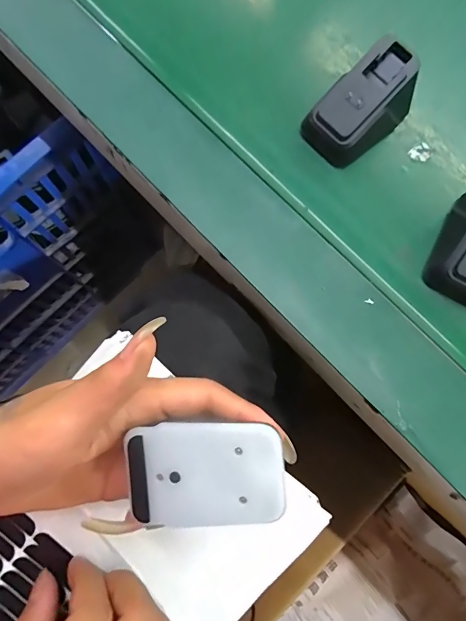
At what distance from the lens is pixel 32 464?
152 mm

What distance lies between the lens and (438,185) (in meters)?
0.251

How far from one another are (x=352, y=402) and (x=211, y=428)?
0.120 meters

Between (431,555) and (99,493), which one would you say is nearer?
(99,493)

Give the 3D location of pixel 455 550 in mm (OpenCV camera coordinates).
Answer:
(343, 370, 602)

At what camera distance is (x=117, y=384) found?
15.6cm

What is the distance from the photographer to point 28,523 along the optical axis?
232 millimetres

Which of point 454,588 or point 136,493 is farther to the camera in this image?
point 454,588

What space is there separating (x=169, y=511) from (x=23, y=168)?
0.316 meters

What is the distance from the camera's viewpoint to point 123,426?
6.97 inches

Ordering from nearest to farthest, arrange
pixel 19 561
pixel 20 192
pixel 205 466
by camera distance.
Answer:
pixel 205 466 < pixel 19 561 < pixel 20 192

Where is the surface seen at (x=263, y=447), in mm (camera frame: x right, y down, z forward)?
(13, 58, 164)

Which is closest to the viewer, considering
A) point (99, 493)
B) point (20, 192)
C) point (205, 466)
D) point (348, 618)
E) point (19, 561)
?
point (205, 466)

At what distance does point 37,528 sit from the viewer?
232 millimetres

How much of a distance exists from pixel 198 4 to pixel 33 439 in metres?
1.725

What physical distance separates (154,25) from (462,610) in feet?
6.047

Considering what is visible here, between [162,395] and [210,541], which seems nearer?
[162,395]

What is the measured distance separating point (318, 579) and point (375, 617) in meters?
0.093

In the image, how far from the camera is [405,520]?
24.02 inches

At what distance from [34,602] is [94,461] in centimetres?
8.9

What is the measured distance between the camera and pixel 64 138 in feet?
1.218

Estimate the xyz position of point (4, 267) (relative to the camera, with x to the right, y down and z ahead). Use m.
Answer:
(-0.260, -0.049, 0.443)

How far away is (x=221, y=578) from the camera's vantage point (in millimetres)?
231
